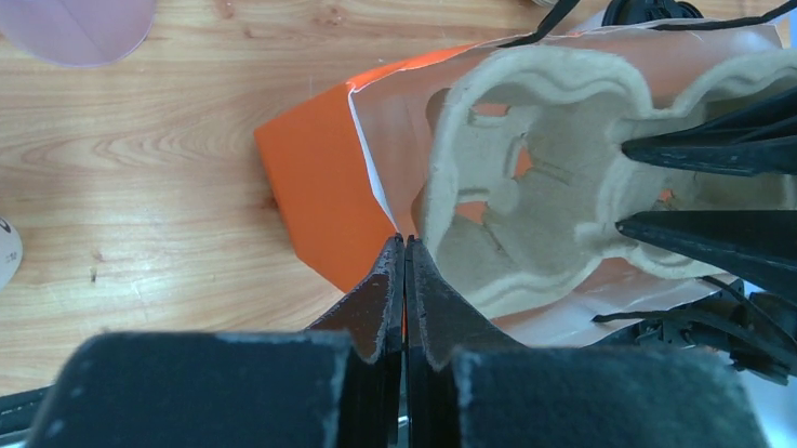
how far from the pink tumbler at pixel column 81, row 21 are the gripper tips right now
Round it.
24 centimeters

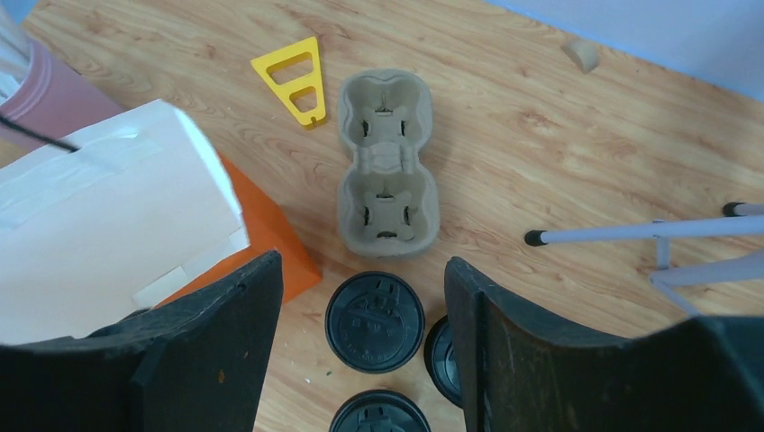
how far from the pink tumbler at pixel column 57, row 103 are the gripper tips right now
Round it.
43 centimeters

